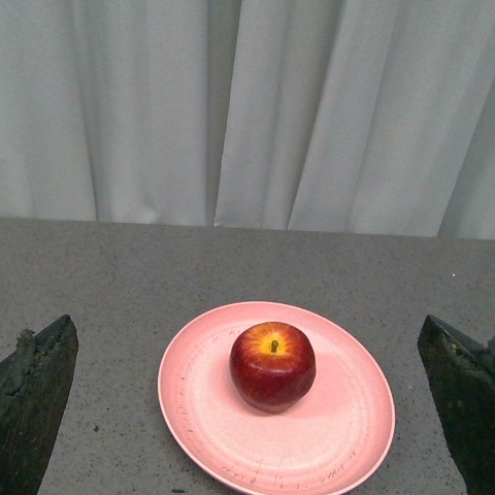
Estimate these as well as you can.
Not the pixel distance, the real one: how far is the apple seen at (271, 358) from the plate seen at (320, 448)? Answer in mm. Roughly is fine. Roughly 93mm
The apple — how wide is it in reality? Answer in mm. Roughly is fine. Roughly 78mm
